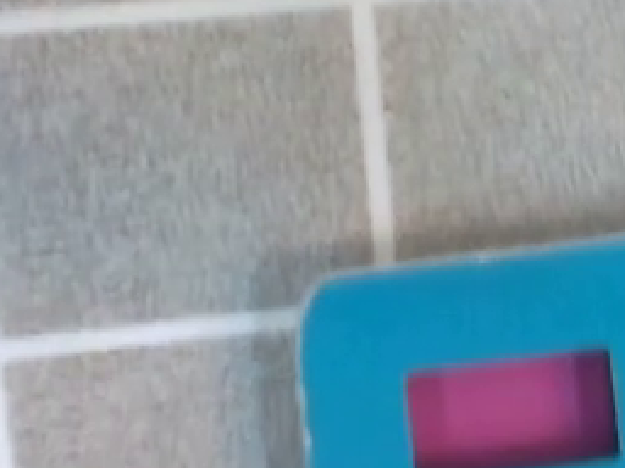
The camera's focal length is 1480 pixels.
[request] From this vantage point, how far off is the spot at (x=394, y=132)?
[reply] 17.5 centimeters.
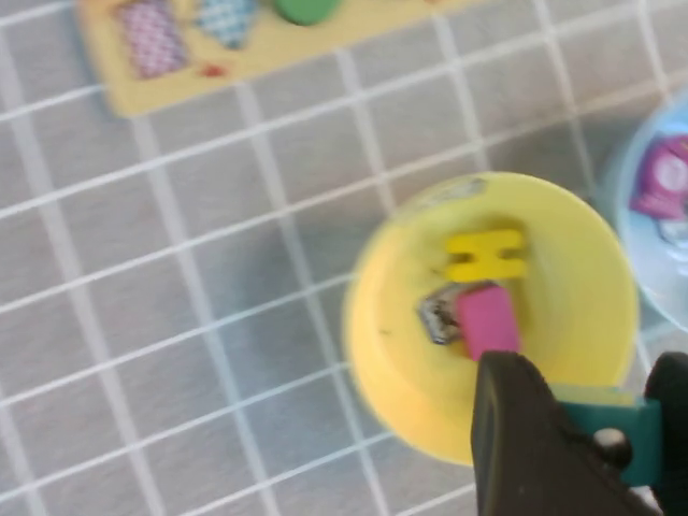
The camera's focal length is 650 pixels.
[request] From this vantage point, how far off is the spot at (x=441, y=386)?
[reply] 30.3 centimeters.
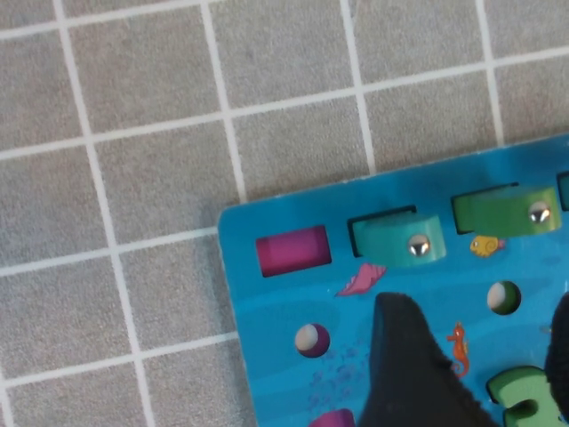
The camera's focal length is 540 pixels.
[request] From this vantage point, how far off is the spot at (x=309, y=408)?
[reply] 19.0 centimeters.
